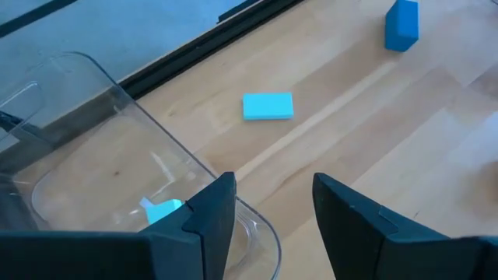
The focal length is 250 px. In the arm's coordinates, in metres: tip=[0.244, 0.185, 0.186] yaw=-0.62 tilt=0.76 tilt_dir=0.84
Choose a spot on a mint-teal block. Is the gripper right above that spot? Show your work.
Mint-teal block: at (265, 106)
Spot straight below the gripper: (244, 225)
Offset right in the picture ≈ 0.023 m
Offset up in the picture ≈ 0.139 m
Picture right, in the arm's axes = (cos(yaw), sin(yaw)) = (cos(-0.62), sin(-0.62)) = (0.814, -0.581)
Picture up, in the arm's axes = (-sin(yaw), cos(yaw)) = (0.581, 0.814)
Move = offset right × picture right + offset up × picture up = 0.023 × (0.814, -0.581) + 0.139 × (0.581, 0.814) = (0.099, 0.100) m
Goal = tip + move = (0.244, 0.185) + (0.099, 0.100) = (0.343, 0.285) m
Length of the move = √(0.099² + 0.100²) = 0.141 m
Lined up (within 0.02 m)? 0.141 ≥ 0.02, so no
